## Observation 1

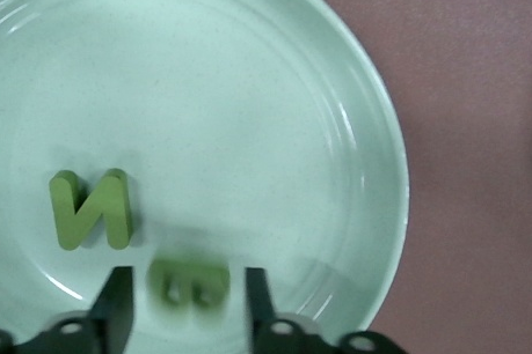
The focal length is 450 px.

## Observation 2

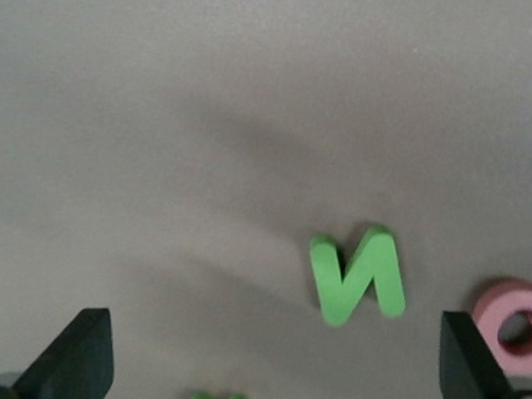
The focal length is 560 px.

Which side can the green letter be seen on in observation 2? Right
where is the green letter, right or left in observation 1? Left
